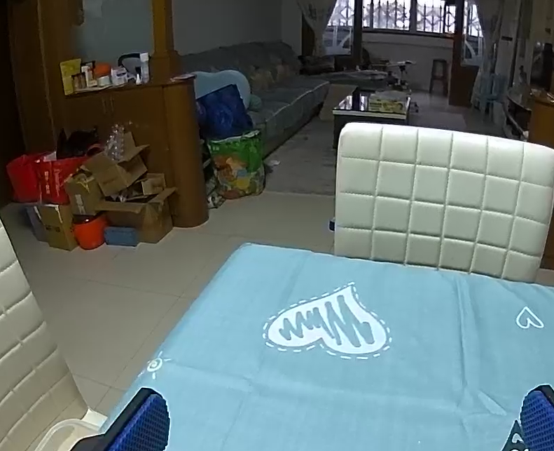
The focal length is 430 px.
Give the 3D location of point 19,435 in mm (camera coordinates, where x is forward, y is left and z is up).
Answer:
(640, 506, -368)

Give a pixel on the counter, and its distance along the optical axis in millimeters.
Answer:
[345, 388], 469 millimeters

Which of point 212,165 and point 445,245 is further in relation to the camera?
point 212,165

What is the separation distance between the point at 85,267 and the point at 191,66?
2221 millimetres

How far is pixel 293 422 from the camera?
43.1 centimetres

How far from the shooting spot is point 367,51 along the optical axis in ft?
18.102

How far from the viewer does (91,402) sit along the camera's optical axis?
1.407 metres

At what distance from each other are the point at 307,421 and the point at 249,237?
1.983 meters

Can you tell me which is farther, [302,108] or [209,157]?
[302,108]

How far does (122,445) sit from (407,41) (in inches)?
237.78

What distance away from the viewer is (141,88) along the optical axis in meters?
2.241

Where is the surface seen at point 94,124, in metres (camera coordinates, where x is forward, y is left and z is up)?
(2.420, 1.120, 0.627)

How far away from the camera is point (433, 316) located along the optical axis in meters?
0.566

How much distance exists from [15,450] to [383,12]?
5965 mm

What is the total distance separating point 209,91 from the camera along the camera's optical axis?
2.819 meters

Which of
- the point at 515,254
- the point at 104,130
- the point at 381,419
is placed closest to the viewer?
the point at 381,419

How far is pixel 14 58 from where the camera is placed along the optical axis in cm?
234.8

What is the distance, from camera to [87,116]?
2.413 metres
